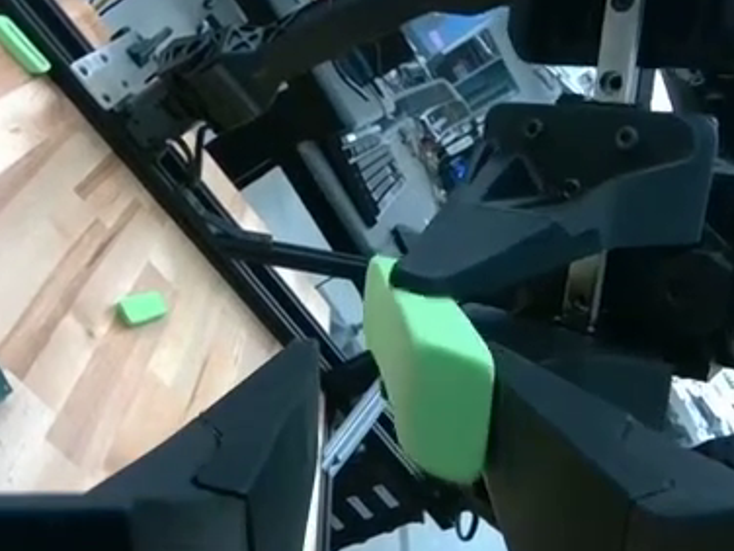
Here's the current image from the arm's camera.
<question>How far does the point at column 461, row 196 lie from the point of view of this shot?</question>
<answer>14.8 centimetres or so.</answer>
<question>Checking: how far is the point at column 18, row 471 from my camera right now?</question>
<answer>Maybe 34.4 centimetres.</answer>
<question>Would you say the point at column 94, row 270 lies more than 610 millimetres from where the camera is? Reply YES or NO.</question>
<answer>NO</answer>
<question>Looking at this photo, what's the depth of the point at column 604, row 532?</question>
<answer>Approximately 6.5 centimetres.</answer>
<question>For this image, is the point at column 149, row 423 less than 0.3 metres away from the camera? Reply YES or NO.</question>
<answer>NO</answer>
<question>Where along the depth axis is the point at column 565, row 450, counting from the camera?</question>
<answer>7.3 centimetres from the camera.</answer>
